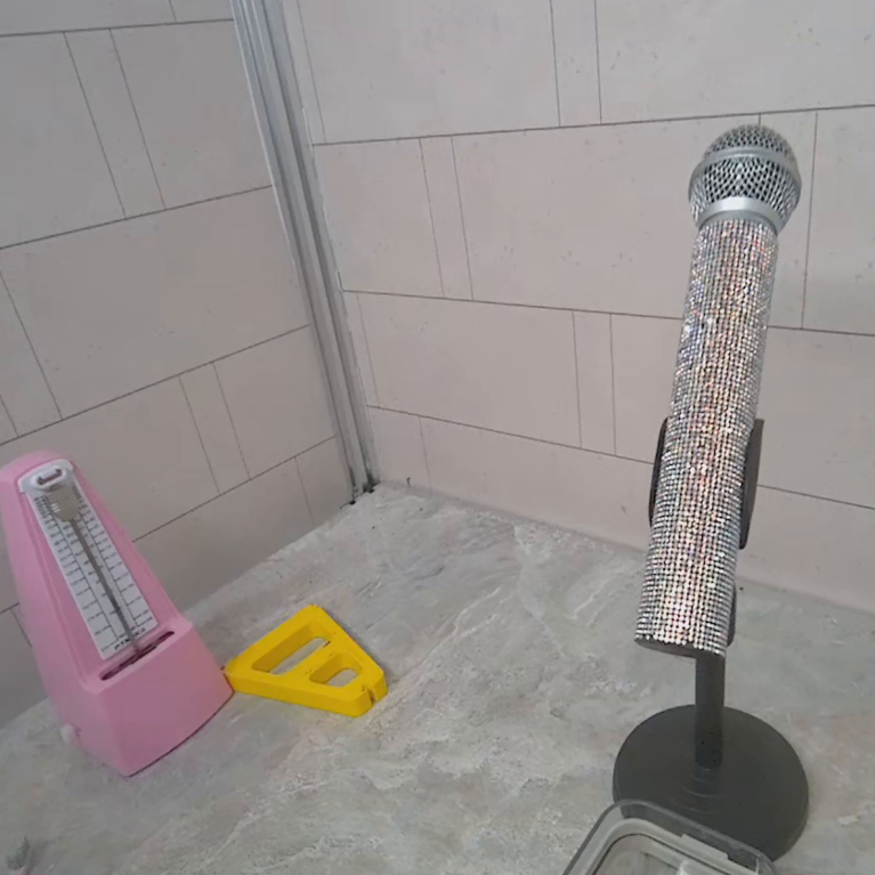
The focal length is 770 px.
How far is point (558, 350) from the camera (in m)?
0.645
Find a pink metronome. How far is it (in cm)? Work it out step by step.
Position in the image: (124, 662)
Opposite edges: (33, 646), (146, 565)
Apparent span = √((146 − 33)² + (646 − 565)²) = 139 px
True span ≈ 9.1 cm
Depth = focal length × true span ÷ apparent span = 770 × 9.1 ÷ 139 = 50.4 cm
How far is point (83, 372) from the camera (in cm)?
66.4
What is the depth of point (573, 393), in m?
0.656
